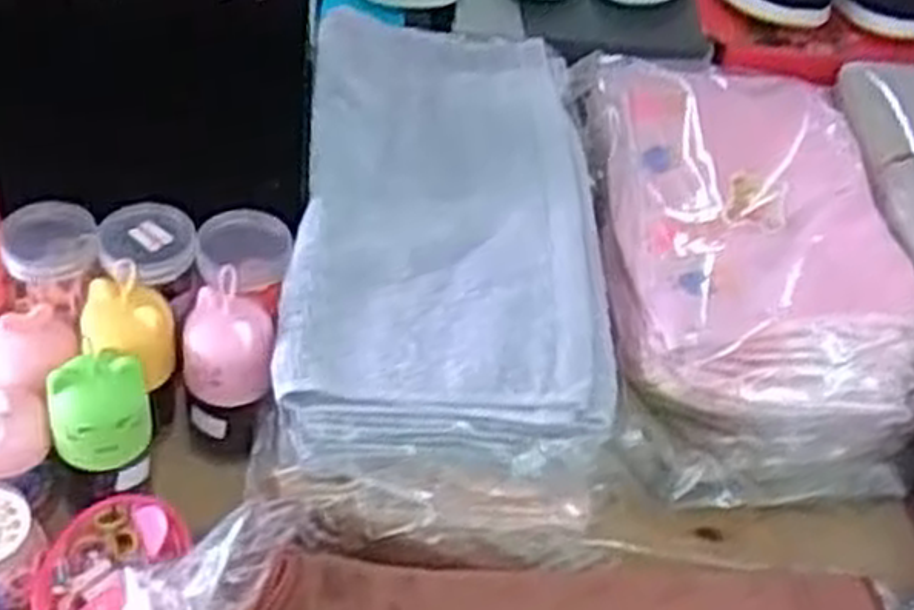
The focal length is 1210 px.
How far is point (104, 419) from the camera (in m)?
0.618
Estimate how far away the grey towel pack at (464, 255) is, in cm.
74.7
